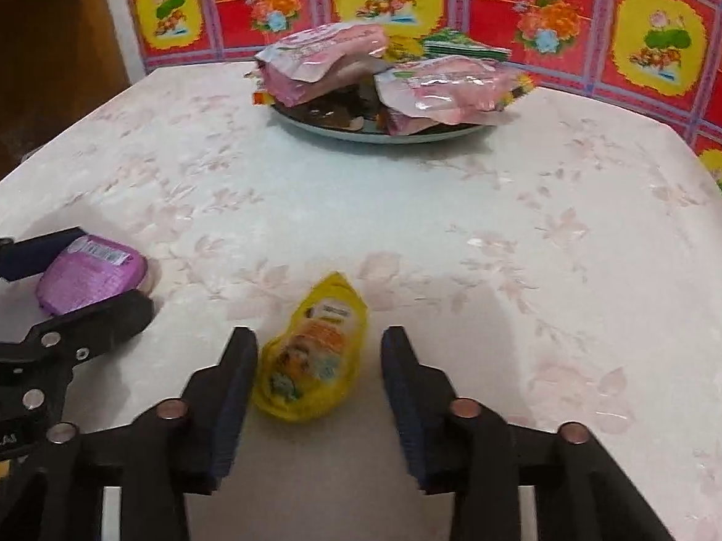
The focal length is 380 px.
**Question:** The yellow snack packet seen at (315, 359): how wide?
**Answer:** Roughly 2.7 centimeters.

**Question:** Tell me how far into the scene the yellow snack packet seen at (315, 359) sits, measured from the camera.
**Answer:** Roughly 10.4 centimeters.

